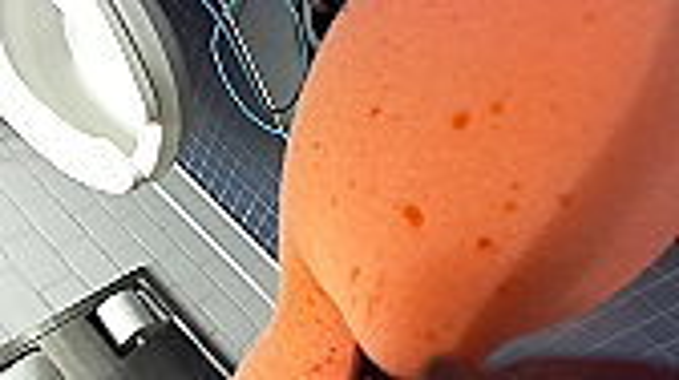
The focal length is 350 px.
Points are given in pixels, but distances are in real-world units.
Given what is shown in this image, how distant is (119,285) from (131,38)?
2.071 feet

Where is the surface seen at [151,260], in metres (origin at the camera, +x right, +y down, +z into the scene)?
(-0.472, 0.179, 0.932)

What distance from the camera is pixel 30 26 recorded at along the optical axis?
62.4 cm

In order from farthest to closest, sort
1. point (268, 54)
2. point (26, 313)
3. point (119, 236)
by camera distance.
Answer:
point (119, 236) > point (26, 313) > point (268, 54)

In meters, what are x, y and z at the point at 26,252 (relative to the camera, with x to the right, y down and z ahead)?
(-0.726, 0.142, 0.837)

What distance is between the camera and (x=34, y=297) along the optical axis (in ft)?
2.595

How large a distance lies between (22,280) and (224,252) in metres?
0.456

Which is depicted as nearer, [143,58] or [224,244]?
[143,58]

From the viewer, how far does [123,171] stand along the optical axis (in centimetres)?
56.0

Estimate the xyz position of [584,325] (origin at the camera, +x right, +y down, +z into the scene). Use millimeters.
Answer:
(498, 259, 686)

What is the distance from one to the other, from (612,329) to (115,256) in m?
1.115

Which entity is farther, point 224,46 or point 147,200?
point 147,200

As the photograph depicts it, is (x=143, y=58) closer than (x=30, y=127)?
Yes

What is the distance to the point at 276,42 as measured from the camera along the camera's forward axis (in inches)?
17.92

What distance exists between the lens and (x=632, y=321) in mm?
637

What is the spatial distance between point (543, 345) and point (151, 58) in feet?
2.968

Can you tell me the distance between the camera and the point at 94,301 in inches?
32.25

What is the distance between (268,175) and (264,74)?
0.469m

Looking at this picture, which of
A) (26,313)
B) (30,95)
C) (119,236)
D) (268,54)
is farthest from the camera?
(119,236)

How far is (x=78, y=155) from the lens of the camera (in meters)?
0.599

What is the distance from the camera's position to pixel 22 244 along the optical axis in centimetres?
84.3

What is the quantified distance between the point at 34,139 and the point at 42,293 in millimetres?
385

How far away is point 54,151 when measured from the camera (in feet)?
2.037
